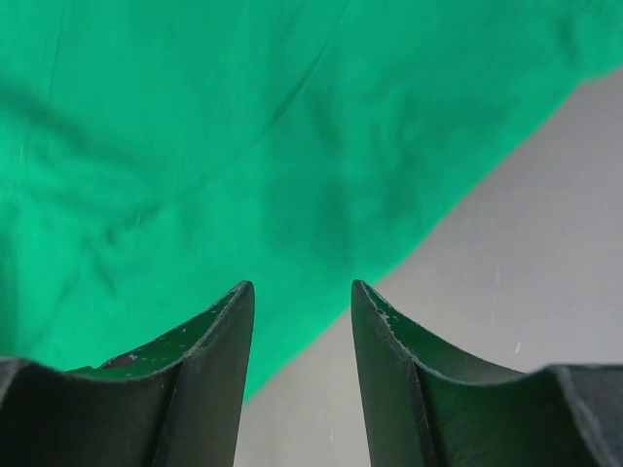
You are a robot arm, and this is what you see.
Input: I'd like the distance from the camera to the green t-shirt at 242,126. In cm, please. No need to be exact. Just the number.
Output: 18
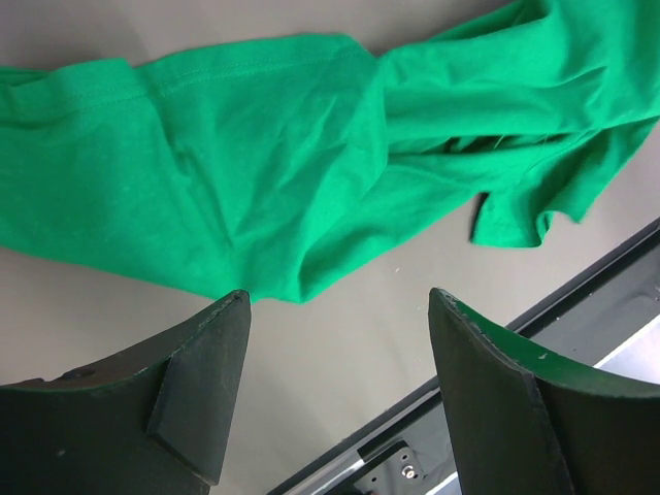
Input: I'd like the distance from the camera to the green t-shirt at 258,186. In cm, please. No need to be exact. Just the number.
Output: 26
